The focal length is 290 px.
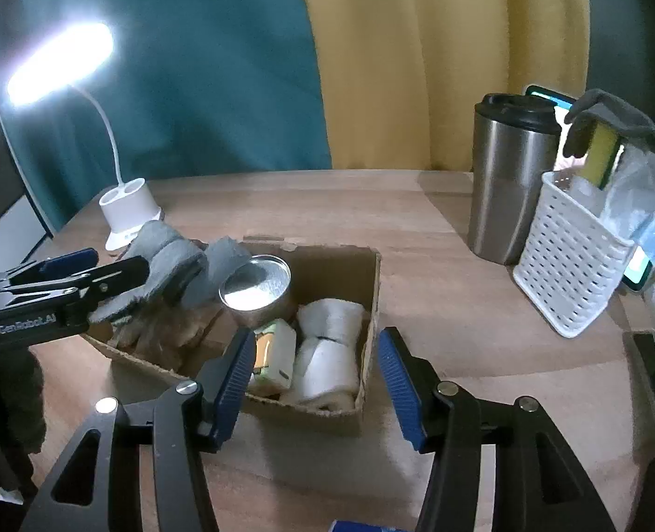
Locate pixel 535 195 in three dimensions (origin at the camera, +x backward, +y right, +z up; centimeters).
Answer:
(-20.1, 18.7, 6.1)

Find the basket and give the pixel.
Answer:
[567, 273]

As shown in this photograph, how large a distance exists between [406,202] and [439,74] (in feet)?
0.649

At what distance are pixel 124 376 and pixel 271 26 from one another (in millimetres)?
471

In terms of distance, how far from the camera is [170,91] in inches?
14.83

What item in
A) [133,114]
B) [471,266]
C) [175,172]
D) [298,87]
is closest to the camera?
[471,266]

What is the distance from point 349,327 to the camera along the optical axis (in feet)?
0.668

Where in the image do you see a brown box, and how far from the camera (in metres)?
[344, 273], 0.224 metres

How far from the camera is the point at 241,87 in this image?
37.1 centimetres

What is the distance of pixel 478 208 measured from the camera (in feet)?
0.852

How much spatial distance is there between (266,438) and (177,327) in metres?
0.115

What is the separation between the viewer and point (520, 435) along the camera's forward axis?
0.054 meters

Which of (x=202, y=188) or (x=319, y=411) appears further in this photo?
(x=202, y=188)

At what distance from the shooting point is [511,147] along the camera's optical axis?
18.8 cm

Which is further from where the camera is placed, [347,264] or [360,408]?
[347,264]

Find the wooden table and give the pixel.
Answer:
[437,288]

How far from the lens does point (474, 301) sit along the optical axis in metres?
0.245

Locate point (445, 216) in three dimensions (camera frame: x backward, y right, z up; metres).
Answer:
(-0.344, 0.153, 0.063)

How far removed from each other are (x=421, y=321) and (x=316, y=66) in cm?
36.2

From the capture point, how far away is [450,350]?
21.4 cm
